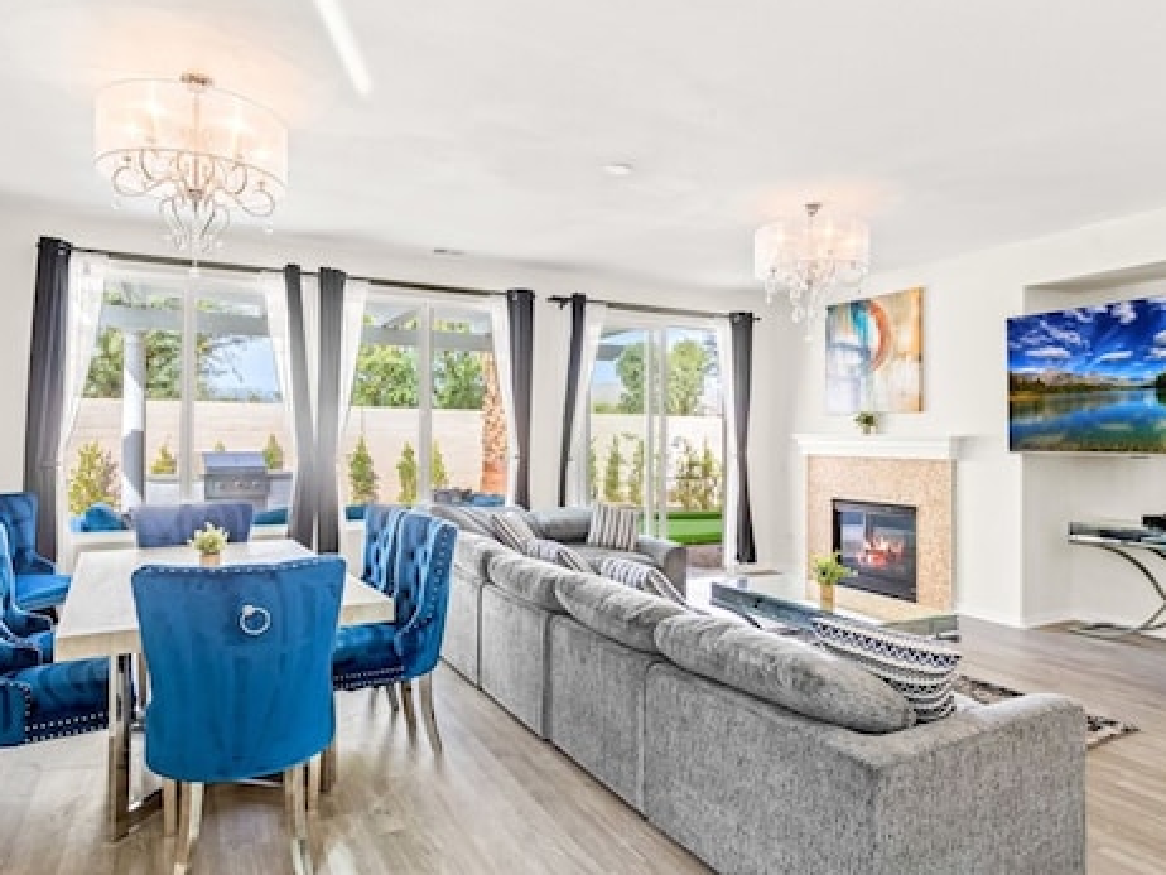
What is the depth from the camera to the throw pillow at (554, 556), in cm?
435.0
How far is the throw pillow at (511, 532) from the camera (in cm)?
537.9
